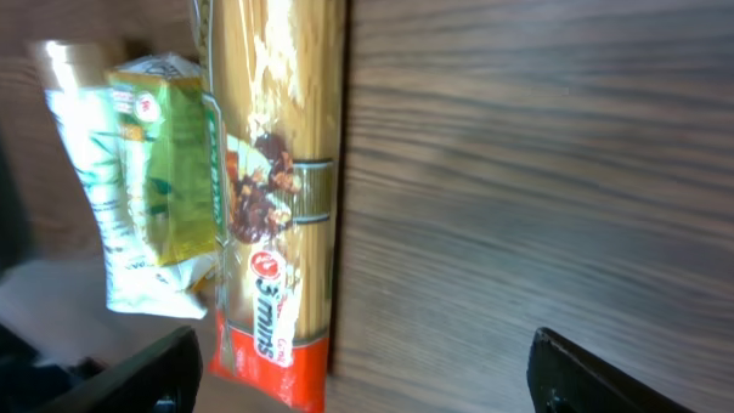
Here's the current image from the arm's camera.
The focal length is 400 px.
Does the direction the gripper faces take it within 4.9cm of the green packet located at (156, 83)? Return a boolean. False
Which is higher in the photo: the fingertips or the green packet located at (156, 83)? The green packet located at (156, 83)
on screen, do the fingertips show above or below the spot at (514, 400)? Above
